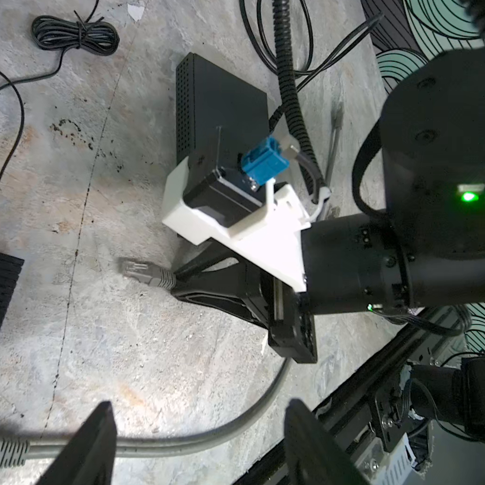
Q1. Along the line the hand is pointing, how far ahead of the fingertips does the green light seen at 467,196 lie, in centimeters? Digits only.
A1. 4.3

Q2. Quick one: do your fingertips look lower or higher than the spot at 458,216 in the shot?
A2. lower

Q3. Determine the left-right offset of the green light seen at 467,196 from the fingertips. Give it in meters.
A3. 0.097 to the right

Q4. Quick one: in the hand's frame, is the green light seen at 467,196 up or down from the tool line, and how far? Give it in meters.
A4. 0.047 up

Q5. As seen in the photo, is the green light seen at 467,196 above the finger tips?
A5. yes

